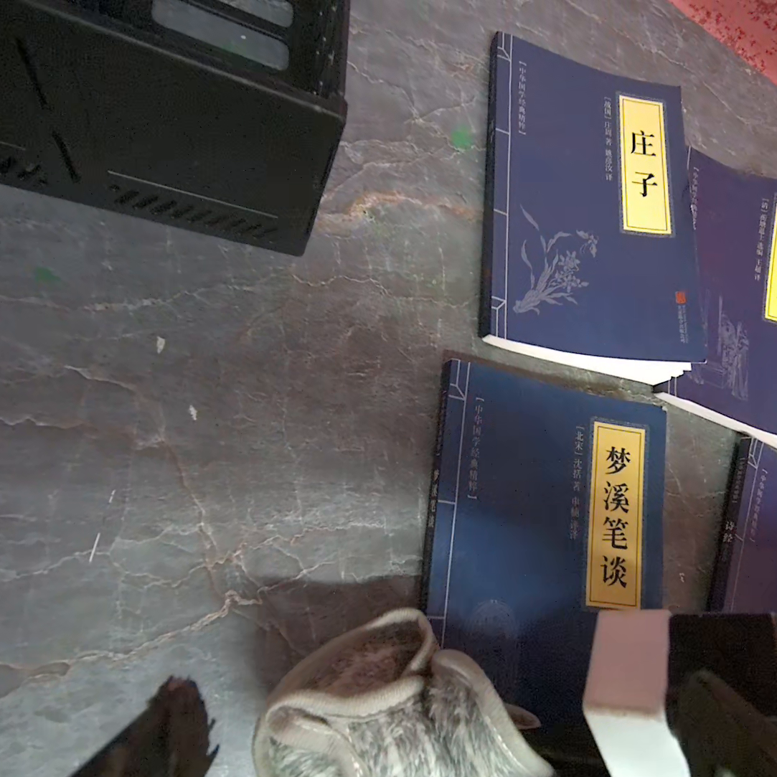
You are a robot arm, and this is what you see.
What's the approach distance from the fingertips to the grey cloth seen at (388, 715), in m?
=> Roughly 0.048 m ahead of the tips.
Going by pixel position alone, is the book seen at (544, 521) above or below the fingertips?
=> In the photo, the book seen at (544, 521) is above the fingertips.
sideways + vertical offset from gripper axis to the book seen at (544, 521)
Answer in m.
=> The alignment correction needed for the book seen at (544, 521) in the gripper's own frame is 0.053 m to the right and 0.068 m down.
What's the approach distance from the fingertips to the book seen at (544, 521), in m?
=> Roughly 0.143 m ahead of the tips.
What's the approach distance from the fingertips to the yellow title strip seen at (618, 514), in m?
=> Roughly 0.161 m ahead of the tips.
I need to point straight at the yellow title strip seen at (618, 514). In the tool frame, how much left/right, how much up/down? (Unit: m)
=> It's 0.098 m to the right and 0.077 m down.
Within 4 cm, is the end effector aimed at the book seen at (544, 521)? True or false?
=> false
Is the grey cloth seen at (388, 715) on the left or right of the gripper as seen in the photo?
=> Left.
